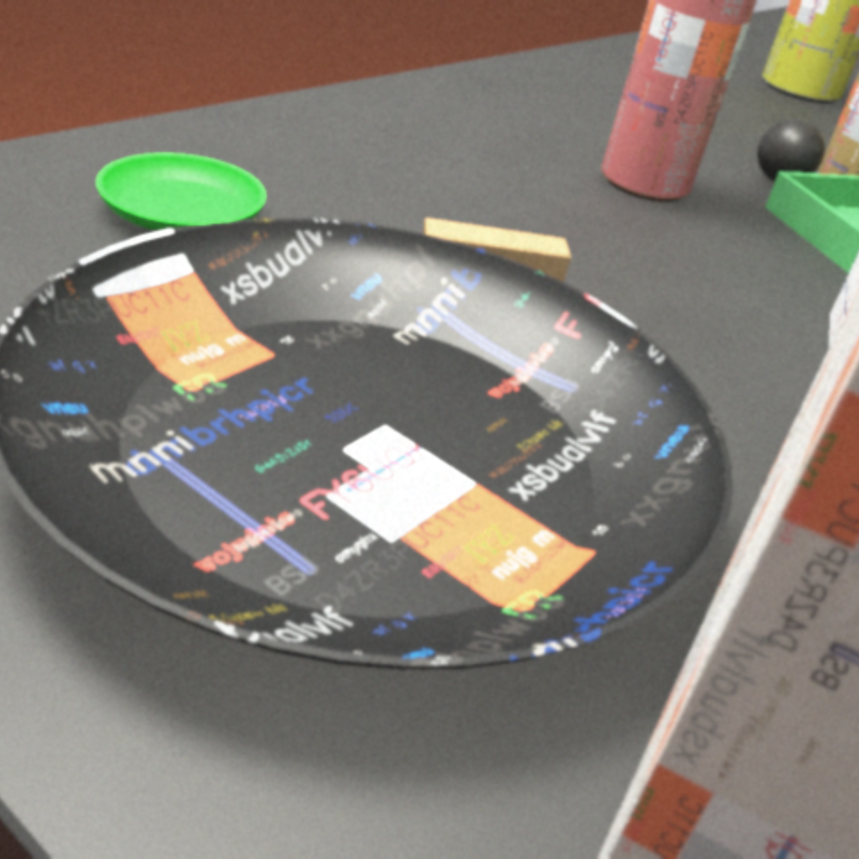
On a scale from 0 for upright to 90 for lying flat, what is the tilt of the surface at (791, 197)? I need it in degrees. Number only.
1

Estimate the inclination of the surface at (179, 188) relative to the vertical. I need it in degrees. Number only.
89

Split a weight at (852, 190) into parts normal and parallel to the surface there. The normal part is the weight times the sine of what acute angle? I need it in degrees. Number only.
0

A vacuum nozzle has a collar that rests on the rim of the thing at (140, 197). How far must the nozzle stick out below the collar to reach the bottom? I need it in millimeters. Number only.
9

